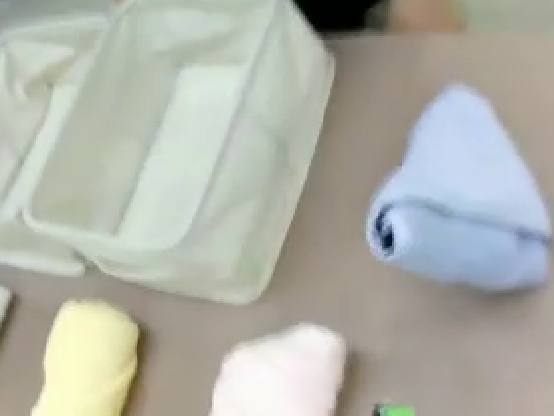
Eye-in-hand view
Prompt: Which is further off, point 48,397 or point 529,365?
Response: point 48,397

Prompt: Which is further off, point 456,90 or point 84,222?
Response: point 84,222

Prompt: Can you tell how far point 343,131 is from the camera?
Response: approx. 713 millimetres

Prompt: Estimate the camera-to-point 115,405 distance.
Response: approx. 654 millimetres

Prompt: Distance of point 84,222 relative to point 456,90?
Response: approx. 403 millimetres

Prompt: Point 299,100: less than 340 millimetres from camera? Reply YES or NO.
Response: NO

